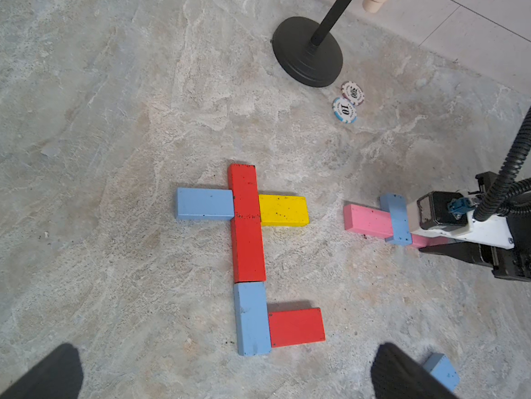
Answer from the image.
- In this wrist-cam shot, is the red stem at 245,224 on the left or the right side of the fingers?
- Right.
- In this wrist-cam shot, is the light blue block at 394,219 on the left or the right side of the fingers?
- Right.
- How far ahead, along the approach direction, is the red stem at 245,224 from the gripper fingers?
- 20.4 centimeters.
